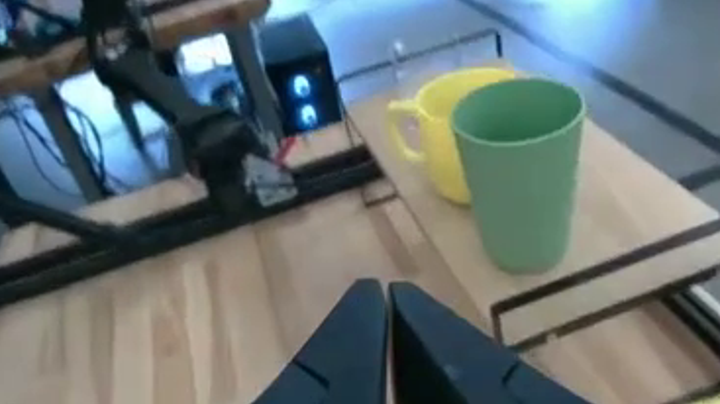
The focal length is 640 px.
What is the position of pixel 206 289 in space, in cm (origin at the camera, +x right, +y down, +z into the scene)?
(-18.4, 10.4, 76.0)

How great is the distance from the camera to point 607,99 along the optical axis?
2593 millimetres

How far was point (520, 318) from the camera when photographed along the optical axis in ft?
1.446

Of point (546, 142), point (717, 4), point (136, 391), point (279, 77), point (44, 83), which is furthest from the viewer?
point (717, 4)

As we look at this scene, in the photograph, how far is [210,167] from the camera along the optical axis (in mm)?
803

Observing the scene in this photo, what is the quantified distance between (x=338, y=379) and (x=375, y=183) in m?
0.801

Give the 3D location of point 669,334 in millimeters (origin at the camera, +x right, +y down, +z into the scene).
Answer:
(279, 119, 587)

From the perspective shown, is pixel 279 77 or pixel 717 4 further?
pixel 717 4

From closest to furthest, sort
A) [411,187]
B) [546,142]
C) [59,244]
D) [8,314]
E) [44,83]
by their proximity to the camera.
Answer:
[546,142], [411,187], [8,314], [59,244], [44,83]

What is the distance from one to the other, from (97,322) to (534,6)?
321.6 cm

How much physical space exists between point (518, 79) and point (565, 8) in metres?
3.208

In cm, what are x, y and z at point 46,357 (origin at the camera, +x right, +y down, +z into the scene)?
(-35.9, 17.8, 71.4)

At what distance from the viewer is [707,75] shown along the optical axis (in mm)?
2575

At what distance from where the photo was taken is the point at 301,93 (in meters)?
2.198

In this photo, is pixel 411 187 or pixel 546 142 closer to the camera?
pixel 546 142

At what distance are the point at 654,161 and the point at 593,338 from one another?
1.796 m

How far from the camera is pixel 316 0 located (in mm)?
4279

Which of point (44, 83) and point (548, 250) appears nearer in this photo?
point (548, 250)

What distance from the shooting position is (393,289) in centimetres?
10.5

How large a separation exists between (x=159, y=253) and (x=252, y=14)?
1.031m

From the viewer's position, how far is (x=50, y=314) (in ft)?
2.541

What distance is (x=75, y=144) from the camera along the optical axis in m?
1.736

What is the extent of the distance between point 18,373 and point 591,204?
0.627 m
